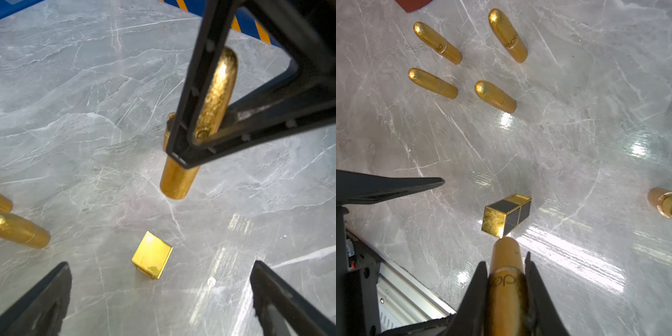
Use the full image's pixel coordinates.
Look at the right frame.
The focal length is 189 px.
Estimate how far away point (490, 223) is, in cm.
17.4
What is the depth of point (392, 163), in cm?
35.0
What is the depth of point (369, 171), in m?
0.382
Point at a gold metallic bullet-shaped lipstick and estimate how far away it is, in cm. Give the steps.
Location: (507, 290)
Edges: (488, 286), (526, 286)
Size in pixels = 526 - 488 = 38 px
True size ≈ 1.6 cm
Depth = focal length * true size / size in pixels = 189 * 1.6 / 38 = 8.0 cm
